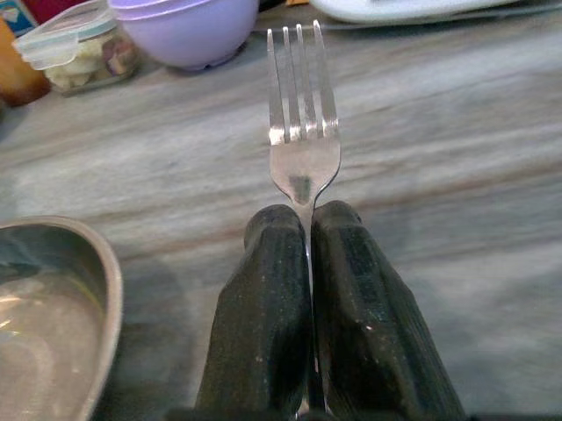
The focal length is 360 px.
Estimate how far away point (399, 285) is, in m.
0.067
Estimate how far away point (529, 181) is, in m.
0.155
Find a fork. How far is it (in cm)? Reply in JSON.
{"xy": [305, 146], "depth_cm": 12.1}
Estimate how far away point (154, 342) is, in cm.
13.6
